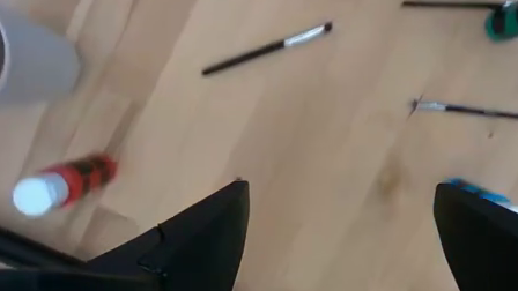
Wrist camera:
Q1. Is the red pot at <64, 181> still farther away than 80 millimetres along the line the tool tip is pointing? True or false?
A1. True.

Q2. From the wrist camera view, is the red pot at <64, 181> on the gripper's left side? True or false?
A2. True.

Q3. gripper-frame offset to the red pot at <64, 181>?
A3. 193 millimetres left; 75 millimetres down; 153 millimetres forward.

